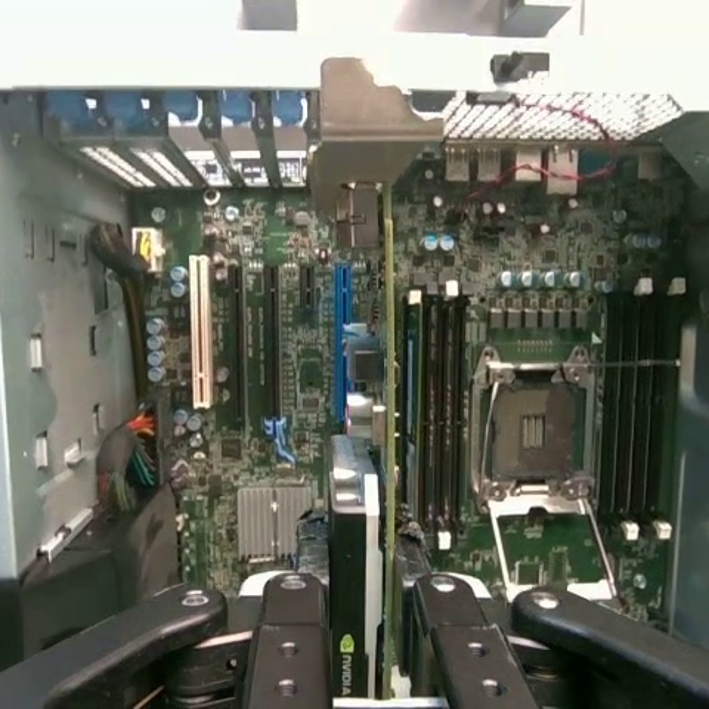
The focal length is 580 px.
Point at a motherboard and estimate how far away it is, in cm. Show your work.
Pixel: (539, 287)
Endpoints: (149, 382), (674, 390)
Apparent size = √((674 − 149)² + (390 − 382)²) = 525 px
Real size ≈ 31.7 cm
Distance = focal length × real size / apparent size = 580 × 31.7 / 525 = 35.0 cm
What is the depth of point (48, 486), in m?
0.229
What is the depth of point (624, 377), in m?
0.353
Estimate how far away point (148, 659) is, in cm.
8.3
